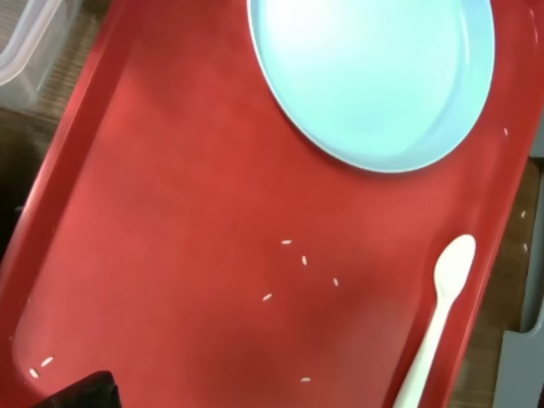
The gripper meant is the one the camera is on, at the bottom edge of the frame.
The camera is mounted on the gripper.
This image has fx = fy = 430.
Question: How far in front of the tool tip does the red tray at (186, 180) sit along the tool axis, ignoring sideways offset? Use m.
Answer: 0.167

Question: how far left or right do the fingers have to go to be in line with the white spoon at (455, 262)
Use m. Count right as positive.
Answer: +0.094

Question: What move in the plane perpendicular to the gripper's axis makes the tool tip face the light blue plate at (378, 66) head-on? Use m. Positive means right and up.
Answer: +0.031, +0.050

Question: sideways move needed to align with the red tray at (186, 180)? Use m. Positive means right.
Answer: -0.084

Question: If we only count the gripper's forward direction, how far is the white spoon at (455, 262) from the fingertips? Use m.
Answer: 0.220

